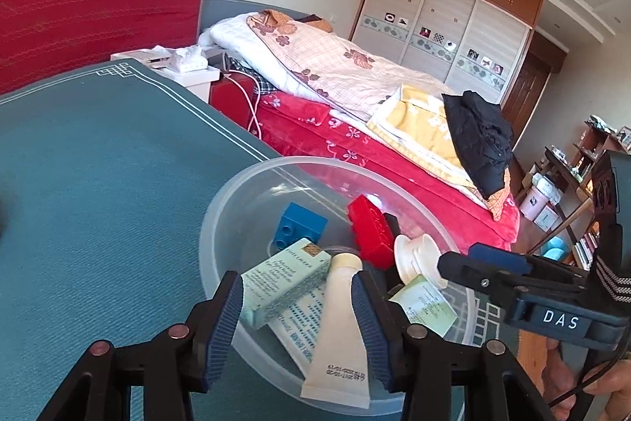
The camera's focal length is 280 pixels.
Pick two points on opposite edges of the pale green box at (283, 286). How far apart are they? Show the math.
Physical size ~ 3.2 cm
Endpoints: (267, 259), (294, 304)
Apparent size = sqrt((294 - 267)**2 + (304 - 259)**2) = 52 px
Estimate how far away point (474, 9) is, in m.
2.426
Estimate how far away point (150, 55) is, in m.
0.900
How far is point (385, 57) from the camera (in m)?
3.461
